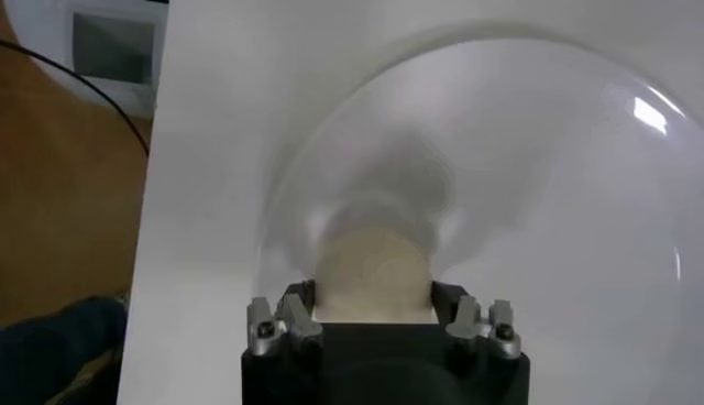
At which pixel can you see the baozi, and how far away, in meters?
(372, 270), 0.230 meters

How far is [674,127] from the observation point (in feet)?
0.744

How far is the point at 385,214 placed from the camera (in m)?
0.242

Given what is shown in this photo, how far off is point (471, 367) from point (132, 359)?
0.759ft

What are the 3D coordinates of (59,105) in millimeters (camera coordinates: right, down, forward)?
(-823, -282, 1004)

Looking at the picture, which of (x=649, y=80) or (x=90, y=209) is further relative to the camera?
(x=90, y=209)

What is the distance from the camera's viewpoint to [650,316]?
0.819 ft

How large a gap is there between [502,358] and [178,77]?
0.250m

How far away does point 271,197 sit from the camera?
246 millimetres

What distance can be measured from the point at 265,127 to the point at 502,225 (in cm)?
17.2

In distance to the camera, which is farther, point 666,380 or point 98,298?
point 98,298

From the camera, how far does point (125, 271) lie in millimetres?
1025

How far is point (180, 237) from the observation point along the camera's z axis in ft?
0.807

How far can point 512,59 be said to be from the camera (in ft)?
0.735

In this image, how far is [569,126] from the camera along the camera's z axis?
0.236 m

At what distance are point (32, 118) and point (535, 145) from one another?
1291mm

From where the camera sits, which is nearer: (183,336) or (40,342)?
(183,336)

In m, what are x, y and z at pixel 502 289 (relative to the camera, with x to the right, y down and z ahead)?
(0.100, 0.057, 0.248)
